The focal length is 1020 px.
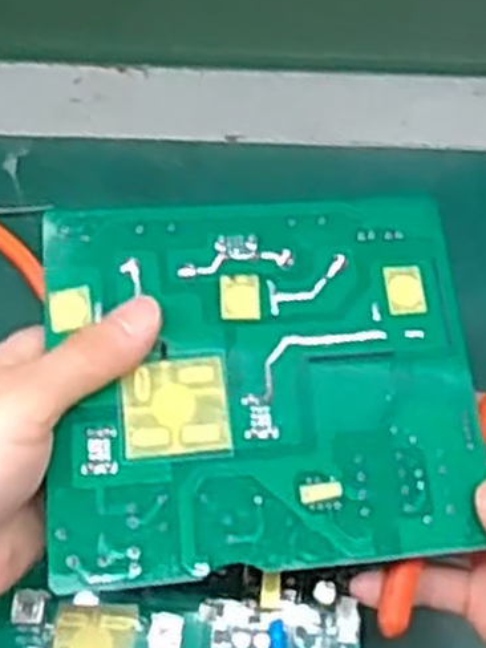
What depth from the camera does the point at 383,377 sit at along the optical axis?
0.322 metres

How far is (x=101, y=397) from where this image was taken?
309 millimetres

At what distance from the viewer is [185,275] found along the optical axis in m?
0.324

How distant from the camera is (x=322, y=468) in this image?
31.0 cm

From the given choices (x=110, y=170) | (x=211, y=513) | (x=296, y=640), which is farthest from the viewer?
(x=110, y=170)

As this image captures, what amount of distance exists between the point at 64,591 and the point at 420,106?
35.8 cm

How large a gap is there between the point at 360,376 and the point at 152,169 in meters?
0.252

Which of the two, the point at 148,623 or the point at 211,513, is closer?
the point at 211,513

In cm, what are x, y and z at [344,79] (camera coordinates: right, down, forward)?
(5.8, -13.9, 56.6)

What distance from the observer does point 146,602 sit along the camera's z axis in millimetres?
376

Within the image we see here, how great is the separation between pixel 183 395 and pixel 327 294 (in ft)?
0.185

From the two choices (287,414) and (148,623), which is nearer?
(287,414)

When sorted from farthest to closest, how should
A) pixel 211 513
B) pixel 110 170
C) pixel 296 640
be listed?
1. pixel 110 170
2. pixel 296 640
3. pixel 211 513

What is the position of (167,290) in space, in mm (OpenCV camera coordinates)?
(-23, -11, 321)

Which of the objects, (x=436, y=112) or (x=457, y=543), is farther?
(x=436, y=112)

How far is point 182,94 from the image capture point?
0.562m

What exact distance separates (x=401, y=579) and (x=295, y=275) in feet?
0.334

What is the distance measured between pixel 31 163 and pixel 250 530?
30.5 centimetres

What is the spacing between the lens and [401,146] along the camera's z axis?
54.9 cm

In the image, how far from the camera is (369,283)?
0.330 metres

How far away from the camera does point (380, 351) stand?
0.324 m

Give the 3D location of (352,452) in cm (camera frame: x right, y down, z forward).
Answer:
(3.3, 3.8, 31.3)

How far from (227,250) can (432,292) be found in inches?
2.69
